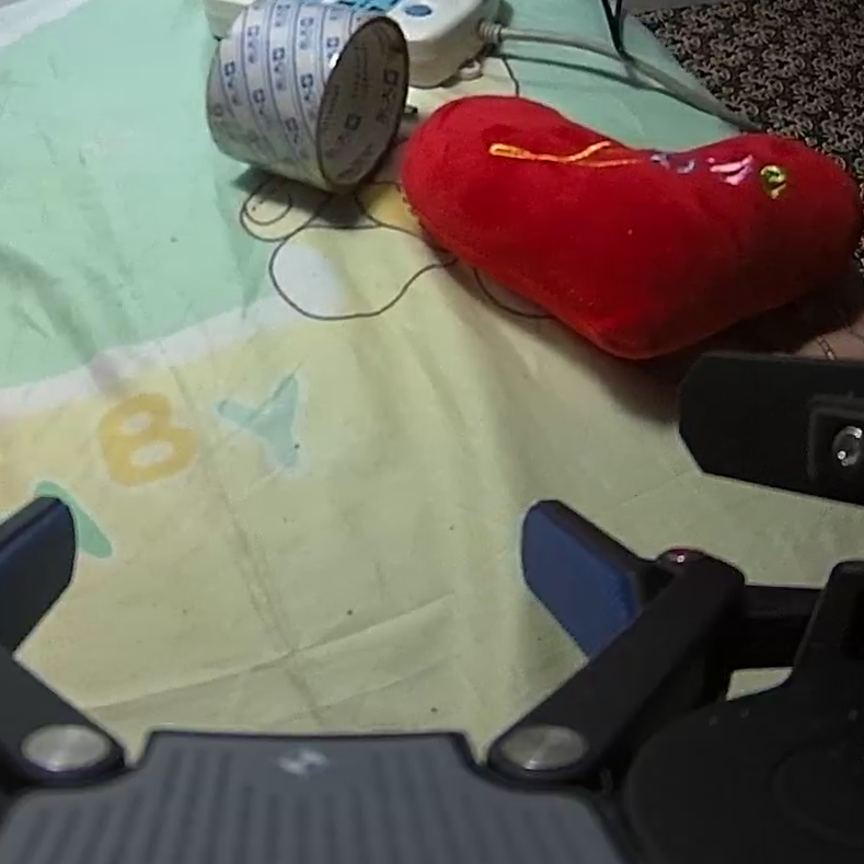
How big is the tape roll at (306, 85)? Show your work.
Physical span ≈ 7.7 cm
Edge pixels: (281, 175), (331, 5)
Span in the image = √((331 - 281)² + (175 - 5)²) = 177 px
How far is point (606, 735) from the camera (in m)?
0.061
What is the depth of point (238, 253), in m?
0.357
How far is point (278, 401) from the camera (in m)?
0.304
